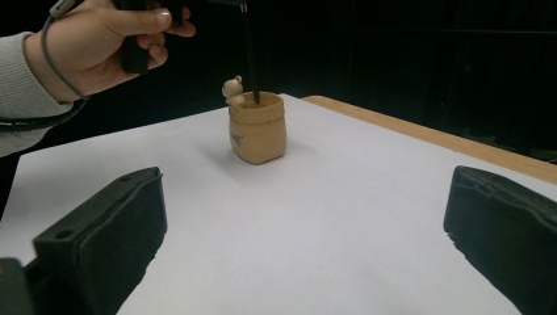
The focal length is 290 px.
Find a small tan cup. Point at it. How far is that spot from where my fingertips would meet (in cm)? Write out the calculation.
Where the fingertips would meet: at (300, 174), depth ≈ 11.2 cm
Small tan cup: at (258, 125), depth ≈ 35.4 cm
Forward = object depth - fingertip depth = 35.4 - 11.2 = 24.2 cm
Right of the fingertips ≈ -3.3 cm
Down from the fingertips ≈ -4.6 cm
Total distance = √(forward² + right² + down²) = √(24.2² + (-3.3)² + (-4.6)²) = 24.9 cm
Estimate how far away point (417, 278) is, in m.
0.213
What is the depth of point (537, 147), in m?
1.692
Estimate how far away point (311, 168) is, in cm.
36.5
